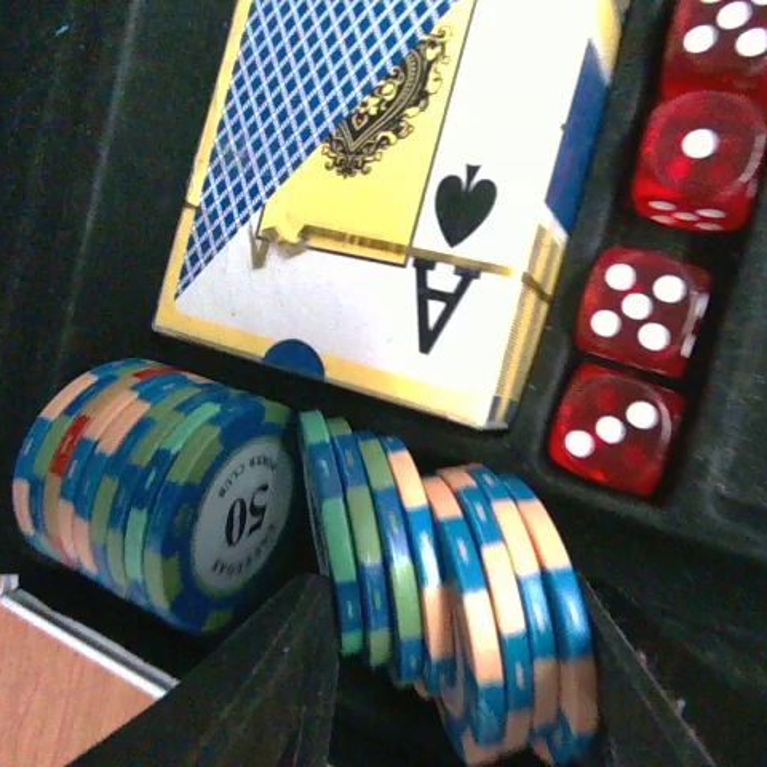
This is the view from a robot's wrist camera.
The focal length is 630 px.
Operator: If you ran np.fliplr on the photo, which side would the dice at (615, 424) appear on, right or left? Return JSON.
Robot: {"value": "left"}
Operator: From the camera's view, which of left or right makes the statement 'the dice at (615, 424) lies to the ___ of the chip at (325, 494)' untrue? Return JSON.
Robot: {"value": "left"}
